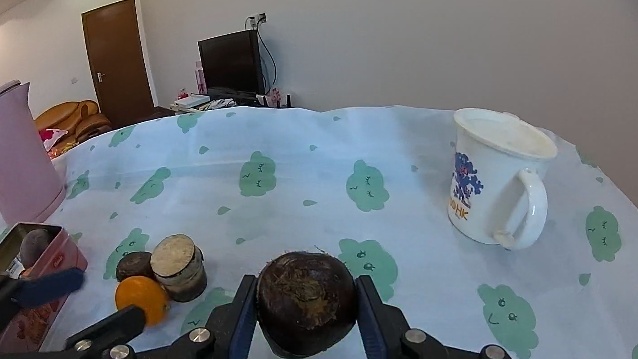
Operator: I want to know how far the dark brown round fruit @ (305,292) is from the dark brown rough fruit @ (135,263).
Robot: That's roughly 16 cm.
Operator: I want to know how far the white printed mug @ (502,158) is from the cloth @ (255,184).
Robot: That's roughly 24 cm.
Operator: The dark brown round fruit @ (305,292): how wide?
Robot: I'd estimate 4 cm.
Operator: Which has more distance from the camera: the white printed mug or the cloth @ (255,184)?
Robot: The cloth sits farther back.
